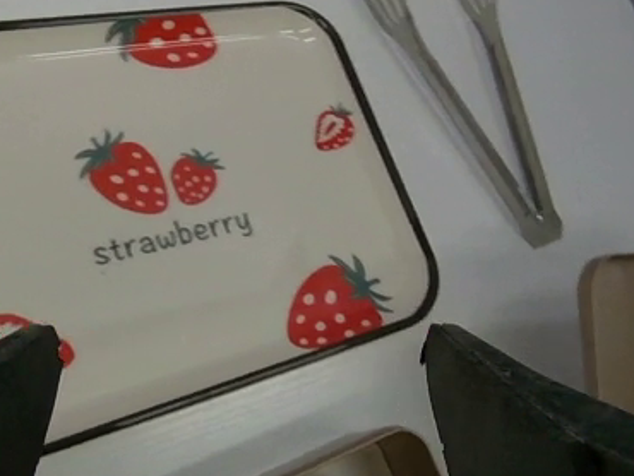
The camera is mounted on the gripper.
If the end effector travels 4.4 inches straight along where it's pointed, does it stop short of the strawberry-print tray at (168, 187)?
yes
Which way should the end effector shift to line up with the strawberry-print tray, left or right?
left
